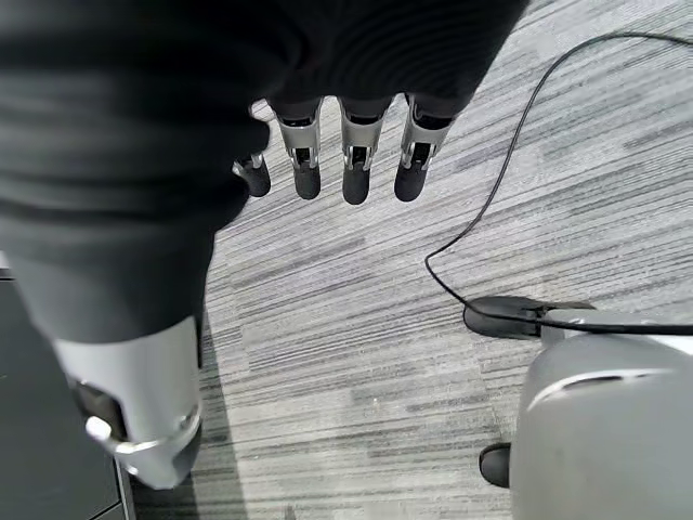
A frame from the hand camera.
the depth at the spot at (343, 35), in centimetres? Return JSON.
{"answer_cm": 6.6}
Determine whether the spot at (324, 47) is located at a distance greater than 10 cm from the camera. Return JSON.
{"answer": false}
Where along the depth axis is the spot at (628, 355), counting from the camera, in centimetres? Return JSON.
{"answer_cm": 21.7}
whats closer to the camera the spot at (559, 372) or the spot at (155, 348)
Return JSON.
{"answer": "spot at (155, 348)"}
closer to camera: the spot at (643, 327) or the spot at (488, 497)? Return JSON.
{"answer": "spot at (643, 327)"}
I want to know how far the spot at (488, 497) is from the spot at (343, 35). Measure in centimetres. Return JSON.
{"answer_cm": 69.7}
